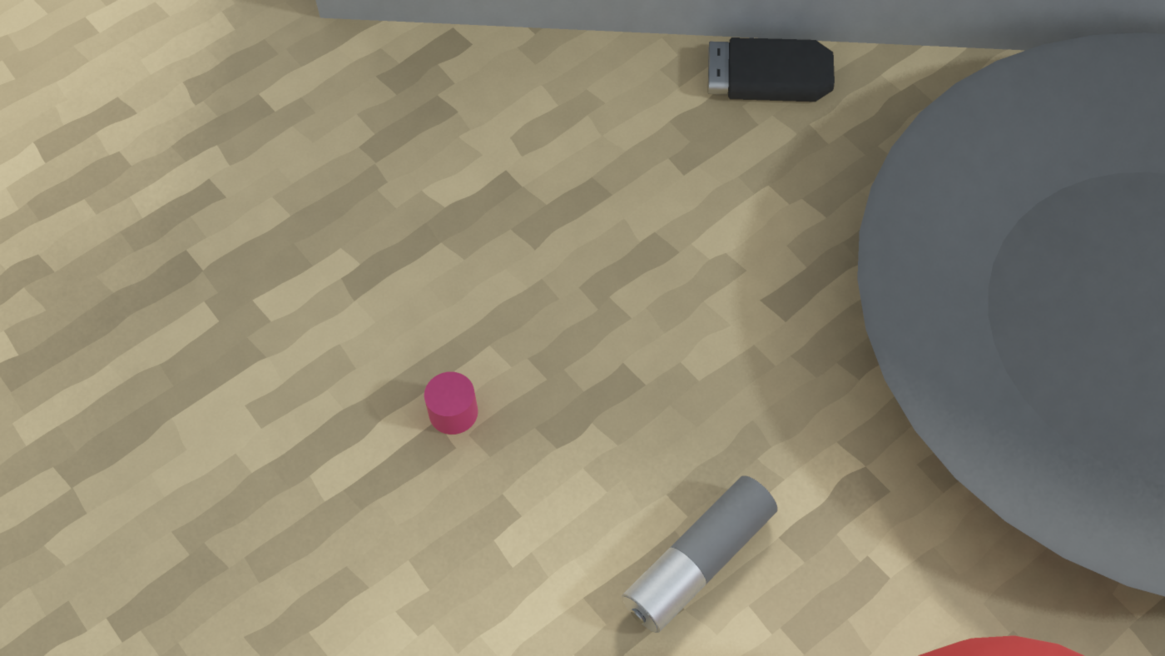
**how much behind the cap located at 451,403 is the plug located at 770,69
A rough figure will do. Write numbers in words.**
Seven centimetres.

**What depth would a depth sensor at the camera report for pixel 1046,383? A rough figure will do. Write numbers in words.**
Forty-three centimetres.

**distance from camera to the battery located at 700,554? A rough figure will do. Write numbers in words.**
Thirty-nine centimetres.

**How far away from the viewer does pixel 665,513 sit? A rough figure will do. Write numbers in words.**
Forty-one centimetres.

